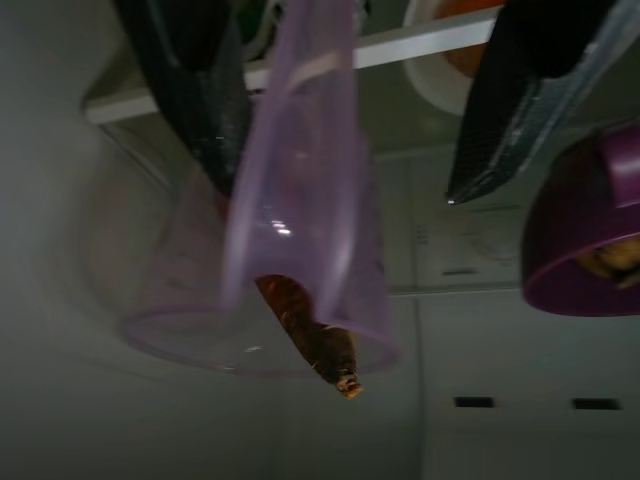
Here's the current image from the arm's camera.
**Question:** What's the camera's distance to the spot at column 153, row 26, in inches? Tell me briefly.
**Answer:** Roughly 2.4 inches from the viewpoint.

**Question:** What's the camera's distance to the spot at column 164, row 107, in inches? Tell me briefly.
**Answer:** Roughly 2.8 inches from the viewpoint.

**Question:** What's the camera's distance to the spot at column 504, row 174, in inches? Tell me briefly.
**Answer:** Roughly 3.5 inches from the viewpoint.

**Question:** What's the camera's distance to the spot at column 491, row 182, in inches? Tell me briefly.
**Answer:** Roughly 3.6 inches from the viewpoint.

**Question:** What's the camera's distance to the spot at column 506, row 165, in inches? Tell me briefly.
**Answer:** Roughly 3.3 inches from the viewpoint.

